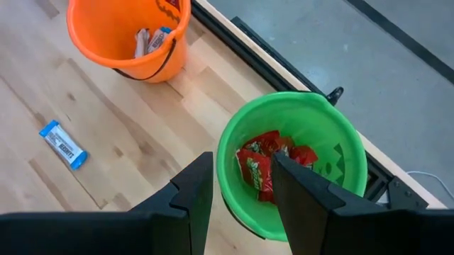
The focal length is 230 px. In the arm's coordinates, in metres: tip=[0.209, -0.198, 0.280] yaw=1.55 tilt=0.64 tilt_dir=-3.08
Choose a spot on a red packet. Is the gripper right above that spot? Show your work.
Red packet: pixel (254, 163)
Where the gripper would land: (242, 182)
Offset right in the picture ≈ 0.016 m
Offset up in the picture ≈ 0.025 m
Picture right, in the arm's axes = (cos(yaw), sin(yaw)) = (cos(1.55), sin(1.55)) = (0.021, 1.000)
Picture up, in the arm's axes = (-sin(yaw), cos(yaw)) = (-1.000, 0.021)
Move = offset right * picture right + offset up * picture up = 0.016 * (0.021, 1.000) + 0.025 * (-1.000, 0.021) = (-0.025, 0.017) m
Goal = tip + move = (0.209, -0.198) + (-0.025, 0.017) = (0.184, -0.181) m
Distance to move = sqrt((-0.025)^2 + 0.017^2) = 0.030 m
Lined up (within 0.02 m)? 0.030 >= 0.02, so no
